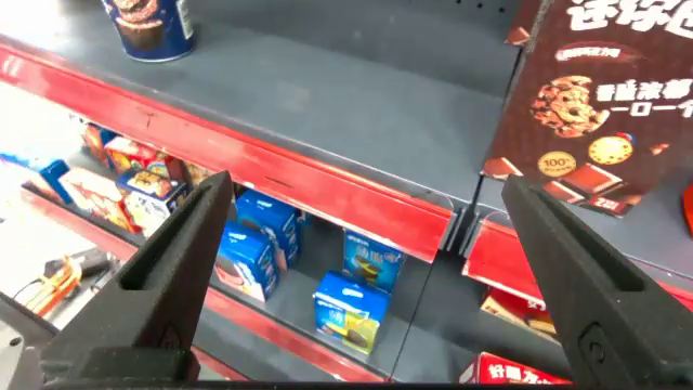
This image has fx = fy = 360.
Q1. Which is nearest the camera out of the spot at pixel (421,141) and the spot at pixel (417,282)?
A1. The spot at pixel (421,141) is closer to the camera.

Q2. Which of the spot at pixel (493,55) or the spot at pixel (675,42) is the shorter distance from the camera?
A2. The nearer one is the spot at pixel (675,42).

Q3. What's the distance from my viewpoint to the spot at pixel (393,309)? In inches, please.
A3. 23.1 inches from the camera.

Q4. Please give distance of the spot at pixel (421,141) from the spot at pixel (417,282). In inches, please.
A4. Roughly 15.9 inches.

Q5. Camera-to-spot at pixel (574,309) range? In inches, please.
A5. The camera is 3.3 inches from the spot at pixel (574,309).

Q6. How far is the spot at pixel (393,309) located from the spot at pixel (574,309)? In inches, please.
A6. approx 20.9 inches

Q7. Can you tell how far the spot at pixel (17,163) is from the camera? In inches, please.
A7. Somewhere near 26.0 inches.

